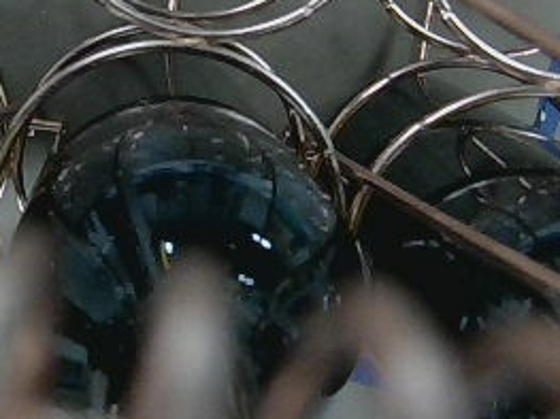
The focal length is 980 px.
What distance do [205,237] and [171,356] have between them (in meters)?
0.025

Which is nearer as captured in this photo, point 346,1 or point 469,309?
point 469,309

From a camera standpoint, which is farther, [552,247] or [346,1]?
[346,1]

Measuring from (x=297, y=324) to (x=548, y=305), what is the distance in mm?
49

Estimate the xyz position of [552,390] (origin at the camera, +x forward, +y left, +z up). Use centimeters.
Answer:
(18.4, -4.7, -3.1)

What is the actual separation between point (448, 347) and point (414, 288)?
1.8cm

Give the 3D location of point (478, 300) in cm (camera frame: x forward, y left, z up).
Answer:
(20.2, -3.8, -1.7)

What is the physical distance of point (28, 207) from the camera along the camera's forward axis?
0.647 feet

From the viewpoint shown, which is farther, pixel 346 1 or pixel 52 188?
pixel 346 1

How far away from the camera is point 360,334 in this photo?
0.201m

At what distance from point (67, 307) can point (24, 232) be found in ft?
0.070

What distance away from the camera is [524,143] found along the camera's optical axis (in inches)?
9.67

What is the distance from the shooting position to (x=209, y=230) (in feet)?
0.580

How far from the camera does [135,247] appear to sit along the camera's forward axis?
0.583ft

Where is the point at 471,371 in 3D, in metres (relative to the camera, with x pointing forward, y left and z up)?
(0.198, -0.036, -0.030)

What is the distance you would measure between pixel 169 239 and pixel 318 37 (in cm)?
17.5

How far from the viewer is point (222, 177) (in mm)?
184

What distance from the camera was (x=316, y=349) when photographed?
177 mm

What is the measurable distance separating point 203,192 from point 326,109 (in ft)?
0.545

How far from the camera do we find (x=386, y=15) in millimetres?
338

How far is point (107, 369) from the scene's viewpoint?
17.1 cm
